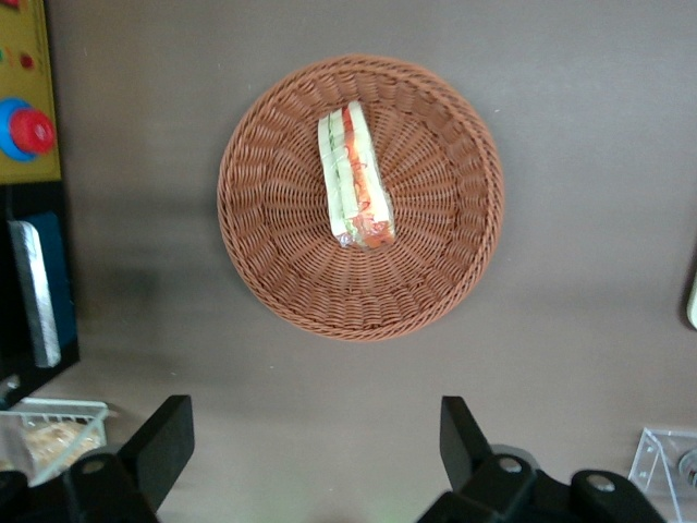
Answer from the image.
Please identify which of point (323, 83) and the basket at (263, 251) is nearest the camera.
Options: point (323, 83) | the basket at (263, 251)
point (323, 83)
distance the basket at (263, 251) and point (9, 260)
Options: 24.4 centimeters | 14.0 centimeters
24.4 centimeters
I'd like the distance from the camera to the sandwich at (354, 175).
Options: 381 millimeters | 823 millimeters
381 millimeters
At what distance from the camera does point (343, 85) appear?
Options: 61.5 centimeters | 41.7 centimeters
41.7 centimeters
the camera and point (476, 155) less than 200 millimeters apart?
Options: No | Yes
No
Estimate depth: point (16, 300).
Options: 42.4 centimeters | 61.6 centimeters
42.4 centimeters
